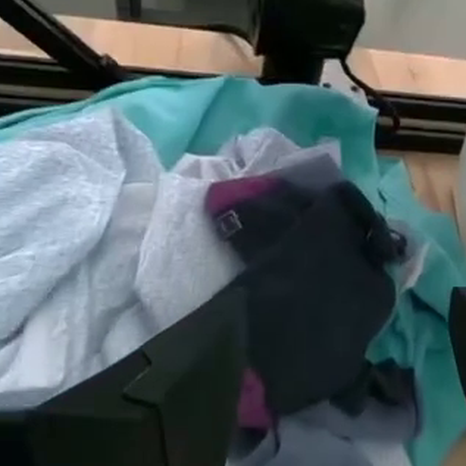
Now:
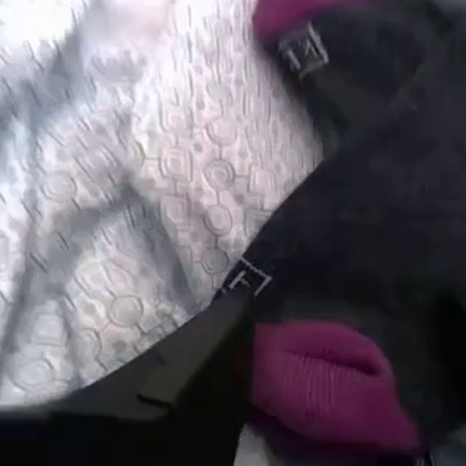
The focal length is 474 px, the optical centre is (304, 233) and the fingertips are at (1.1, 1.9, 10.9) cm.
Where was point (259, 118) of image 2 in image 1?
[201, 259]
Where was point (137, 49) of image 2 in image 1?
[140, 222]
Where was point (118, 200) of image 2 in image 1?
[130, 306]
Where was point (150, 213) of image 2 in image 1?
[145, 309]
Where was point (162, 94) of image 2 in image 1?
[152, 247]
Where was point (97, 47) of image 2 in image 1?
[119, 222]
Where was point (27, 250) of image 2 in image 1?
[88, 332]
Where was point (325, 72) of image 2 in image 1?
[240, 234]
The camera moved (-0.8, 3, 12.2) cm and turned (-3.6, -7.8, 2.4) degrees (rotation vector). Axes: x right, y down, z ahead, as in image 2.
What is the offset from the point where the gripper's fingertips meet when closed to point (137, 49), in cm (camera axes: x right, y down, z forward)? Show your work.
Match in image 1: (140, 222)
Lens distortion: small
Without the rotation = (140, 222) rotated by (3.6, 7.8, -2.4) degrees = (208, 198)
Disparity in y = 198 - 49 = 149 px
Pixels from centre = 198 - 233 = -35 px
Depth = (focal length · move down - pixels from centre · move ahead) / disparity = (474 · 3 - (-35) · 12.2) / 149 = (1422 - (-427)) / 149 = 1849 / 149 = 12.4 cm
Right of the camera = (x - centre x) · depth / focal length = (137 - 304) · 12.4 / 474 = -4.4 cm
Down from the camera = (y - centre y) · depth / focal length = (49 - 233) · 12.4 / 474 = -4.8 cm
From the fingertips = (right, down, depth) - fingertips = (-4.4, -4.8, 12.4) - (1.1, 1.9, 10.9) = (-5.5, -6.7, 1.5) cm
Between the fingers? no
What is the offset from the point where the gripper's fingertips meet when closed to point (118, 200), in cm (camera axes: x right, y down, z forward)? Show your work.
Match in image 1: (130, 306)
Lens distortion: small
Without the rotation = (130, 306) rotated by (3.6, 7.8, -2.4) degrees = (204, 279)
Disparity in x = 204 - 118 = 86 px
Pixels from centre = 204 - 304 = -100 px
Depth = (focal length · move right - pixels from centre · move ahead) / disparity = (474 · (-0.8) - (-100) · 12.2) / 86 = (-379.2 - (-1220)) / 86 = 840.8 / 86 = 9.8 cm
Right of the camera = (x - centre x) · depth / focal length = (118 - 304) · 9.8 / 474 = -3.8 cm
Down from the camera = (y - centre y) · depth / focal length = (200 - 233) · 9.8 / 474 = -0.7 cm
From the fingertips = (right, down, depth) - fingertips = (-3.8, -0.7, 9.8) - (1.1, 1.9, 10.9) = (-4.9, -2.6, -1.1) cm
Between the fingers? no
